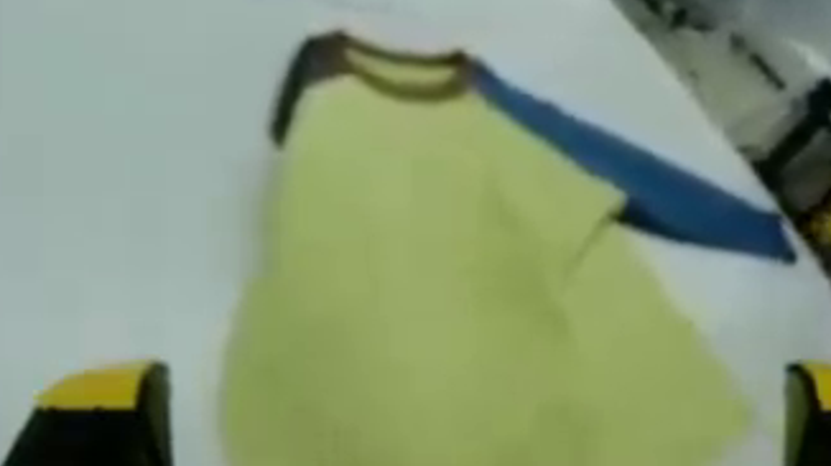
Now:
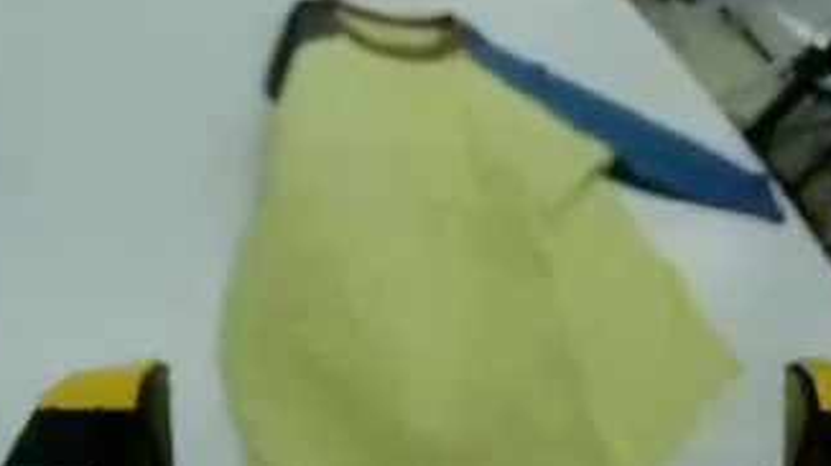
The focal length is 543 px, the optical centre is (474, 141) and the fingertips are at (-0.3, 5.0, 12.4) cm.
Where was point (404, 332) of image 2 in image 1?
[410, 384]
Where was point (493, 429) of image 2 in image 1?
out of view
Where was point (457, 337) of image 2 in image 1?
[465, 389]
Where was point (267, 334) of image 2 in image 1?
[269, 387]
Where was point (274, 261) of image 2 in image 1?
[277, 308]
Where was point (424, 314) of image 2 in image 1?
[431, 366]
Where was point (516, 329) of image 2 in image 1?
[525, 382]
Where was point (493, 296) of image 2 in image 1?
[502, 348]
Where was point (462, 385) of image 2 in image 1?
[469, 438]
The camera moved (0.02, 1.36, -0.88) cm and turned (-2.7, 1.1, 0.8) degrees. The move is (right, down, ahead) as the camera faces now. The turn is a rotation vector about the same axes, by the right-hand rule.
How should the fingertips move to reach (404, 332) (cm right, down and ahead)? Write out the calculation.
In image 1: (410, 384)
Lens distortion: too large to triangulate
Depth by eye ≈ 26.9 cm
Right of the camera ≈ -3.7 cm
Down from the camera ≈ 10.0 cm
From the fingertips = (right, down, depth) - fingertips = (-3.7, 10.0, 26.9) - (-0.3, 5.0, 12.4) = (-3.4, 5.0, 14.5) cm
Is that point where the fingertips would close? no
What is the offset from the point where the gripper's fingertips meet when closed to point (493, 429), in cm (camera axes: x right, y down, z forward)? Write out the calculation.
In image 1: out of view, so can't triangulate
Depth by eye ≈ 24.9 cm
Right of the camera ≈ 1.0 cm
Down from the camera ≈ 14.7 cm
From the fingertips = (right, down, depth) - fingertips = (1.0, 14.7, 24.9) - (-0.3, 5.0, 12.4) = (1.3, 9.7, 12.5) cm
Is that point where the fingertips would close? no
